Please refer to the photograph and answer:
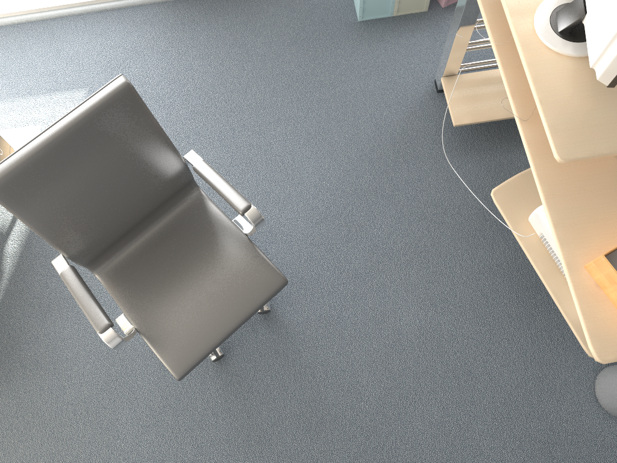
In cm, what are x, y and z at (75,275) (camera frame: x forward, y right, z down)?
(163, -71, 13)

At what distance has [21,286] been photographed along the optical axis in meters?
2.40

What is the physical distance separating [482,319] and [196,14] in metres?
2.13

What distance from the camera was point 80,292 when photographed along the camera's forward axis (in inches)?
62.8

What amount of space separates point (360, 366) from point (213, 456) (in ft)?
2.25

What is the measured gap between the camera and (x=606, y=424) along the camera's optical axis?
2.11m

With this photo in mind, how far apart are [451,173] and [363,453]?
4.24ft

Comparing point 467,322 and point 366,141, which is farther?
point 366,141

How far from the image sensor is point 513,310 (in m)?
2.27

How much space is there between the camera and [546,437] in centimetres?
210

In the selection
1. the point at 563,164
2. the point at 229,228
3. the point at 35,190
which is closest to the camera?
the point at 35,190

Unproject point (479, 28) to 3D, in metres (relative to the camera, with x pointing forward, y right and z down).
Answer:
(2.27, 0.73, -0.86)

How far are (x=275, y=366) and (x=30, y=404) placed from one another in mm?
1031

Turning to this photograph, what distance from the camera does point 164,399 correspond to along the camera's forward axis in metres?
2.21

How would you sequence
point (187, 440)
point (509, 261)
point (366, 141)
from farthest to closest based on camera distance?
1. point (366, 141)
2. point (509, 261)
3. point (187, 440)

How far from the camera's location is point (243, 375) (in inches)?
87.8

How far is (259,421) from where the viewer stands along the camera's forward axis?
217 centimetres

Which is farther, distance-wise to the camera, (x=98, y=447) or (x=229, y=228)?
(x=98, y=447)

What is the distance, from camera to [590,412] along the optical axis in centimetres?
212

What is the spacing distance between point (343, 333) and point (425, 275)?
44 cm

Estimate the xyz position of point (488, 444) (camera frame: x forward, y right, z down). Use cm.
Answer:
(210, 71, 84)

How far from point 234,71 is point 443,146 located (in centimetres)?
113

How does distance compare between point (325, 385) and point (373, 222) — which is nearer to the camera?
point (325, 385)
